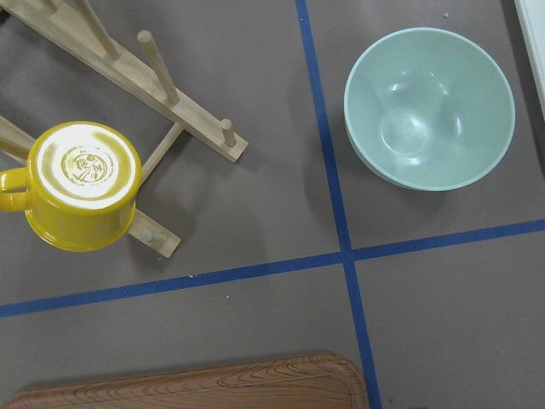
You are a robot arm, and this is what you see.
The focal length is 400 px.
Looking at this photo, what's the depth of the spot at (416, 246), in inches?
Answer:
13.7in.
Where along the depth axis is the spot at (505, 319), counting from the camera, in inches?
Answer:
13.4in.
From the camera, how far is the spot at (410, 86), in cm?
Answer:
34.7cm.
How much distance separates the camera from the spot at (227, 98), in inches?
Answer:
14.3in.
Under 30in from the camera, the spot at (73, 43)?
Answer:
Yep.
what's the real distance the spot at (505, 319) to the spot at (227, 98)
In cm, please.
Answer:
31.3cm.
